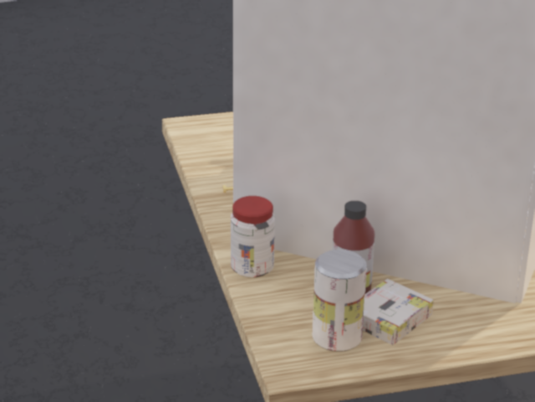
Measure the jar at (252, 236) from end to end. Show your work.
Real size ≈ 11.6 cm
Edges: (252, 195), (252, 277)
Size in pixels = 277 − 195 = 82 px
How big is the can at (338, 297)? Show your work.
Real size ≈ 13.3 cm
Edges: (335, 351), (341, 250)
Size in pixels = √((341 − 335)² + (351 − 250)²) = 101 px
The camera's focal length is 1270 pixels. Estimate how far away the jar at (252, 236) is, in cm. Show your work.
Distance = focal length × real size / size in pixels = 1270 × 11.6 / 82 = 179.7 cm
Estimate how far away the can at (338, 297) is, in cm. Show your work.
Distance = focal length × real size / size in pixels = 1270 × 13.3 / 101 = 167.2 cm
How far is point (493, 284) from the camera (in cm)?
176.1
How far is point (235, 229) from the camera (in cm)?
177.3
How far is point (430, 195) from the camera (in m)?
1.731
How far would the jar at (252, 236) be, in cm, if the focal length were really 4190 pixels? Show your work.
Distance = focal length × real size / size in pixels = 4190 × 11.6 / 82 = 592.7 cm
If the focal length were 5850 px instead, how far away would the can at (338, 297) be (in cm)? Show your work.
Distance = focal length × real size / size in pixels = 5850 × 13.3 / 101 = 770.3 cm
